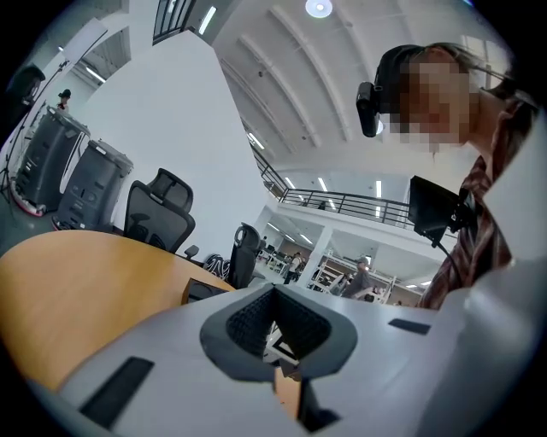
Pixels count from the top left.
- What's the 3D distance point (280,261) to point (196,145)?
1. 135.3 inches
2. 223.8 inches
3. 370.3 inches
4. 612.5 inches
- 2
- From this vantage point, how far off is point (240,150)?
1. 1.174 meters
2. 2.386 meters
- 2
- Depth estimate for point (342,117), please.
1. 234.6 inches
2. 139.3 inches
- 2
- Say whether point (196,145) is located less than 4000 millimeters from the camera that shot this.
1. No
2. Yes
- 2
